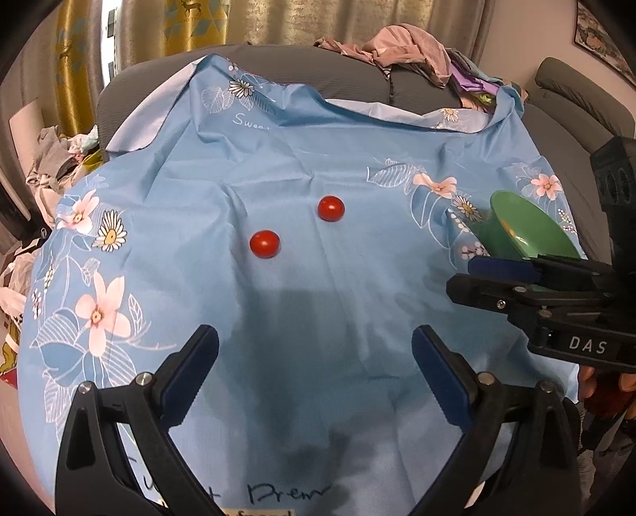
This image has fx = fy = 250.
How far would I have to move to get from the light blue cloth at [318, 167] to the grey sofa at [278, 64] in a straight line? The estimated distance from the grey sofa at [278, 64] to the light blue cloth at [318, 167] is 33.7 cm.
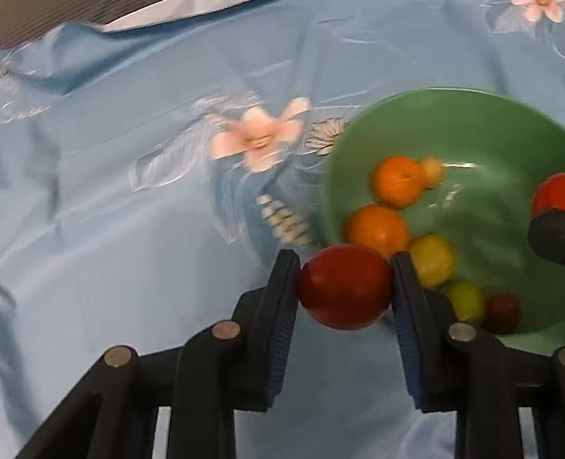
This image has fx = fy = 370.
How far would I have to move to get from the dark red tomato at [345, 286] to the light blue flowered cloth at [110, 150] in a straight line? The estimated distance from the light blue flowered cloth at [110, 150] to the dark red tomato at [345, 286] is 33.7 cm.
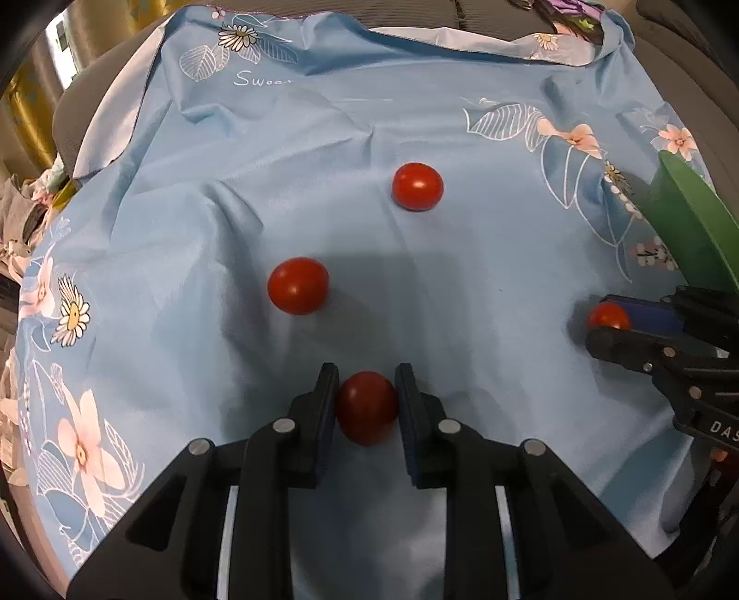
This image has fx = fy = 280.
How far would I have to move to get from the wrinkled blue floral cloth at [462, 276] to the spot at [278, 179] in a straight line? The estimated distance from the spot at [278, 179] to the wrinkled blue floral cloth at [462, 276] is 12.8 cm.
